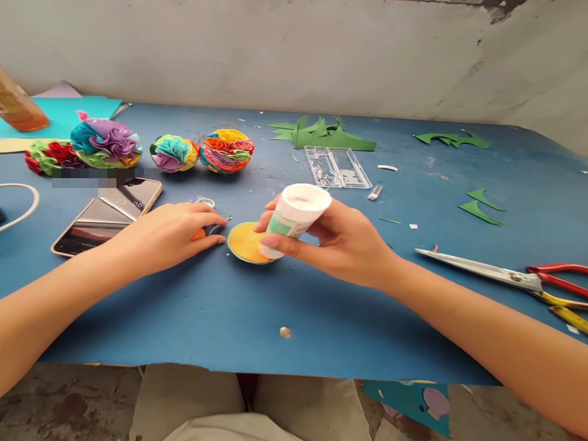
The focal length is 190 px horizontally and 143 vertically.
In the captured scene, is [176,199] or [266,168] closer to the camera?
[176,199]

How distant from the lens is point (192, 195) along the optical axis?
257 millimetres

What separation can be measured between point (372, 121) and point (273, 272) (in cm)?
53.9

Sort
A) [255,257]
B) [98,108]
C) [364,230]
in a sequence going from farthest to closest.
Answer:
[98,108], [255,257], [364,230]

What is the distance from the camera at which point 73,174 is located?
205mm

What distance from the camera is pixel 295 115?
0.47m

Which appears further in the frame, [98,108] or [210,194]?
[98,108]

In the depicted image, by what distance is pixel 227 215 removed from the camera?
0.25 m

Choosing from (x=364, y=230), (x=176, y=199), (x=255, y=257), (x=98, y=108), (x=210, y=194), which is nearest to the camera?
(x=364, y=230)

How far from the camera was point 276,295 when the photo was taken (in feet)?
0.71

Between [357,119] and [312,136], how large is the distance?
0.21 meters

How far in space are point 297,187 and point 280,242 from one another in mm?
55

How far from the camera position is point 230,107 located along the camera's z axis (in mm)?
434

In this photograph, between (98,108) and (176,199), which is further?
(98,108)

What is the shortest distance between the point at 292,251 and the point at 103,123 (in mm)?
304

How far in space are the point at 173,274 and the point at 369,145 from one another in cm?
45.1

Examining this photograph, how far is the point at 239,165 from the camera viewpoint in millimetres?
274

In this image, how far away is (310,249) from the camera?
0.15 meters

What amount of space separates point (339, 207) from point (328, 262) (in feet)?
0.17

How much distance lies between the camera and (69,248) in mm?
149

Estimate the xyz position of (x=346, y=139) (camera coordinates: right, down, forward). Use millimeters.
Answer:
(91, -201, 418)

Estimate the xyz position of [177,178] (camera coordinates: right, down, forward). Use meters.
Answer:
(-0.180, -0.091, 0.270)

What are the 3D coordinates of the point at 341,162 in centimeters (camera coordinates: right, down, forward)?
(7.8, -13.6, 39.2)
